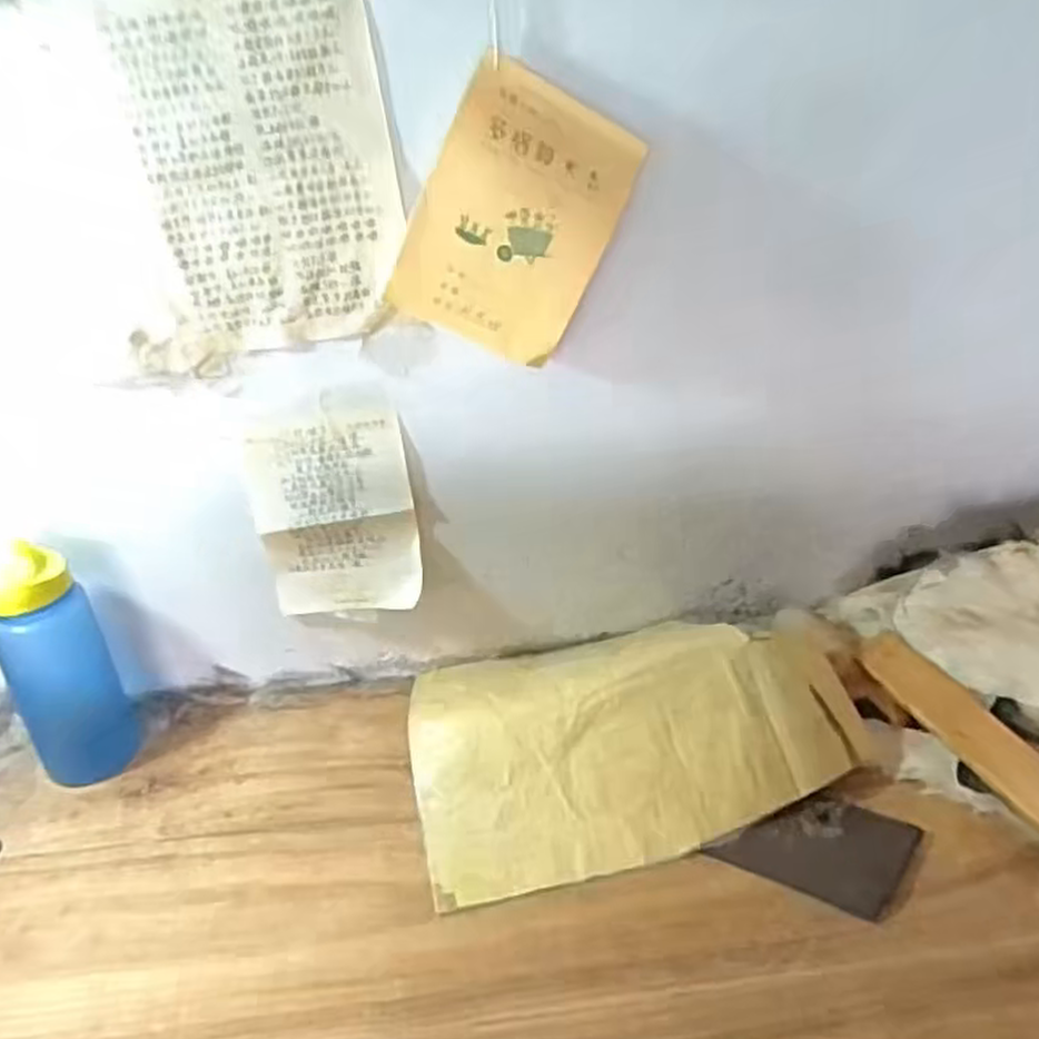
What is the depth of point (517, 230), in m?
0.59
